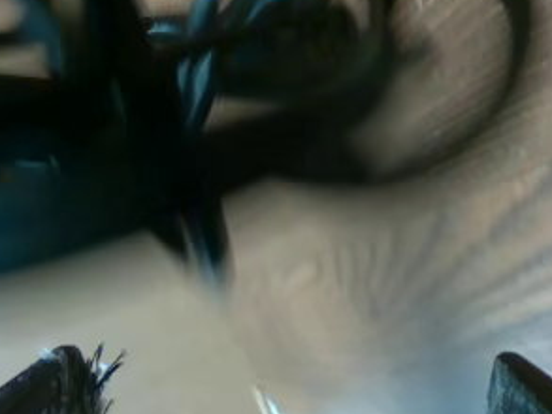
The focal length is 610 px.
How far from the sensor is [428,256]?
28.8 cm

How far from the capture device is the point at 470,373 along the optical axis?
0.304 meters

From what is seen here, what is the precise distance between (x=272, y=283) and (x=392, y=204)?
0.287m

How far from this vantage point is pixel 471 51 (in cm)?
19.9

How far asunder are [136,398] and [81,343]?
0.325 ft

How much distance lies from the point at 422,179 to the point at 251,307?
46.9 cm

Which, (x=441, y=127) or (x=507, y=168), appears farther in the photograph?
(x=441, y=127)

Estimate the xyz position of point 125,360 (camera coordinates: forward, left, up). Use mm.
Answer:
(818, 195, -198)

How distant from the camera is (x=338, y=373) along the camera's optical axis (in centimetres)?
50.7

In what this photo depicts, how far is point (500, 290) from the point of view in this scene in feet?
0.814

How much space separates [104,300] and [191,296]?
116 mm

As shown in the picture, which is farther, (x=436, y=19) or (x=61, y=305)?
(x=61, y=305)

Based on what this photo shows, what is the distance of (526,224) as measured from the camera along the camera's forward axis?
21.5 cm

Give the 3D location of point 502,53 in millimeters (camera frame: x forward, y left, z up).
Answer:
(187, -71, 48)

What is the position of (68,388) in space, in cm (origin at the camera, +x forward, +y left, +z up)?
(8.7, 2.8, -2.5)

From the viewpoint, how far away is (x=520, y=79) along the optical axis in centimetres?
18.5

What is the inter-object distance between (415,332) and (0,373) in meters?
0.609

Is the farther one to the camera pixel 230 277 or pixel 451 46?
pixel 230 277

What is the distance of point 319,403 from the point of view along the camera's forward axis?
61.5cm

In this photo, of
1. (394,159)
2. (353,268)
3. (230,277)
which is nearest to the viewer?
(394,159)

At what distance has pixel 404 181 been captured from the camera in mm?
277

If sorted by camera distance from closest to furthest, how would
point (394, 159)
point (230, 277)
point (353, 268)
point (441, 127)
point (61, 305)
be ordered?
point (441, 127) → point (394, 159) → point (353, 268) → point (230, 277) → point (61, 305)

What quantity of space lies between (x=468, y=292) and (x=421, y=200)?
0.150 feet
